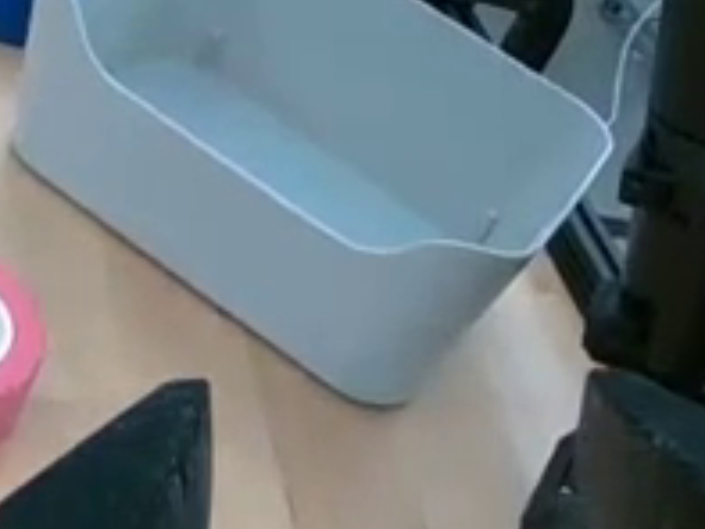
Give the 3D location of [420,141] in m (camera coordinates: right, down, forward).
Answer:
(0.028, -0.052, 0.485)

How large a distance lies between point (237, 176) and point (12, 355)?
9.3cm

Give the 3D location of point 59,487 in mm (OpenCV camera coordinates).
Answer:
(-20, 15, 79)

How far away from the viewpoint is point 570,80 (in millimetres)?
2887

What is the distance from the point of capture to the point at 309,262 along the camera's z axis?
0.371 m

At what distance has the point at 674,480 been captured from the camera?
0.087 meters

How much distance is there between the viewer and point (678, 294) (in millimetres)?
283

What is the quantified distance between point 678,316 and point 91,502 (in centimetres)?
23.0

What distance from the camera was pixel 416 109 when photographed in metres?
0.480

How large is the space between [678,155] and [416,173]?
0.227m

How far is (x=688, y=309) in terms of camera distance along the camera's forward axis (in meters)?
0.283

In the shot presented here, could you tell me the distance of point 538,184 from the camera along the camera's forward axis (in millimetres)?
461

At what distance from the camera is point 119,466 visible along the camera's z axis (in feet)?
0.273

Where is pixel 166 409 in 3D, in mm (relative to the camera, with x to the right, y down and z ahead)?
(-16, 12, 96)

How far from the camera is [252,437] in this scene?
14.39 inches

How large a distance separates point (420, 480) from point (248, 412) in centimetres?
6.1

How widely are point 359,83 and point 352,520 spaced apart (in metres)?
0.200
